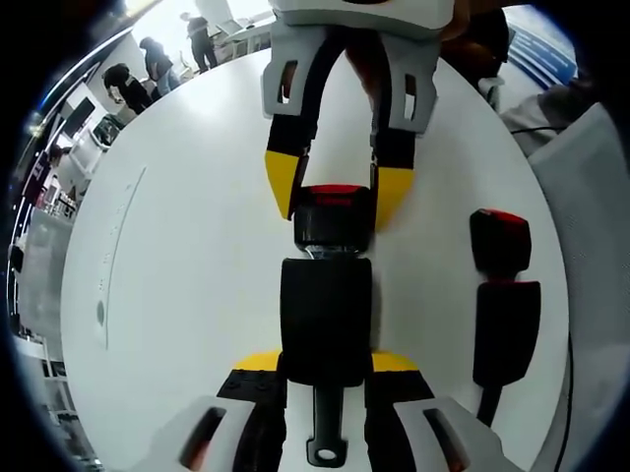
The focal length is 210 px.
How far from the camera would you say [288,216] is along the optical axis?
14.1 cm

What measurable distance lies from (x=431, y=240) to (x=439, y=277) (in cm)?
2.9

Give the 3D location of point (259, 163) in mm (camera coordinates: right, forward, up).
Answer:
(-65, 187, 85)

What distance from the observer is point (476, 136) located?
0.570ft

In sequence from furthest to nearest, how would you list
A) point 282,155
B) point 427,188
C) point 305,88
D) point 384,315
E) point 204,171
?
point 204,171, point 427,188, point 384,315, point 282,155, point 305,88

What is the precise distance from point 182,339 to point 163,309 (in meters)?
0.039

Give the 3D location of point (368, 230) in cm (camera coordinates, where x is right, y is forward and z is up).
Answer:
(2.9, 13.6, 1.3)

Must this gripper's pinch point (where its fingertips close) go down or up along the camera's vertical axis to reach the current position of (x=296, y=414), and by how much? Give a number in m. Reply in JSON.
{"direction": "down", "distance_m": 0.062}

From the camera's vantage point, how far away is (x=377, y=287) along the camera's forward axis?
0.140 m

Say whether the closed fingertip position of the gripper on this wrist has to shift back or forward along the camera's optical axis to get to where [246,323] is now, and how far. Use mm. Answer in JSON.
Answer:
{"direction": "forward", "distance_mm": 27}

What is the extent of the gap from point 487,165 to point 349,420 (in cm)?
26.9

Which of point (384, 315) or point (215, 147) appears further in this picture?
point (215, 147)

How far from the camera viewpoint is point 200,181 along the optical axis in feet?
0.631

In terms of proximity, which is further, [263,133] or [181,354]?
[263,133]

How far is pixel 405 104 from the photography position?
0.090 meters

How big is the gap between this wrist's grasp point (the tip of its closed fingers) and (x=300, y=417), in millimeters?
68

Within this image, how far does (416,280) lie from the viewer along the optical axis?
0.138 m

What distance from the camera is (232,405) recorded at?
2.01 inches

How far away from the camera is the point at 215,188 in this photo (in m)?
0.185

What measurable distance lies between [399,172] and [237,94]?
0.308 metres

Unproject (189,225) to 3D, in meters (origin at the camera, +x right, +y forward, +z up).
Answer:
(-0.136, 0.176, 0.024)

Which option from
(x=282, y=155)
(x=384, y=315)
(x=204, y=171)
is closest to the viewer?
(x=282, y=155)

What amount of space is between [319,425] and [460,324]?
0.394ft

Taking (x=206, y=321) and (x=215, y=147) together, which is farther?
(x=215, y=147)

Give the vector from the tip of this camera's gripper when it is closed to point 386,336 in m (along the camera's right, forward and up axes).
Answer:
(0.038, 0.014, -0.001)

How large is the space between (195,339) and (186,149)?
9.57 inches

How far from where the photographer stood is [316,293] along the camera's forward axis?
0.353 feet
